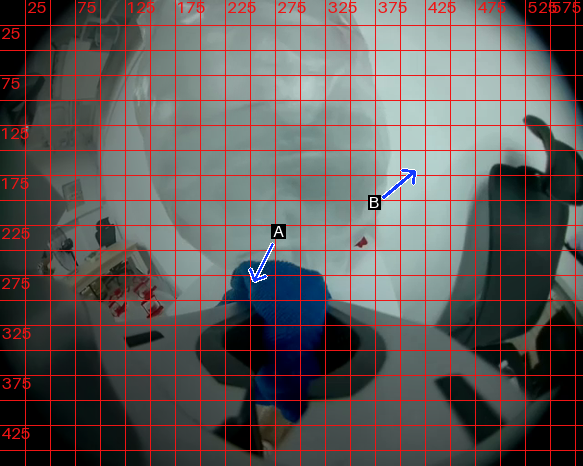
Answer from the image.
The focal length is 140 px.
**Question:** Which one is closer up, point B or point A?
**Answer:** point A

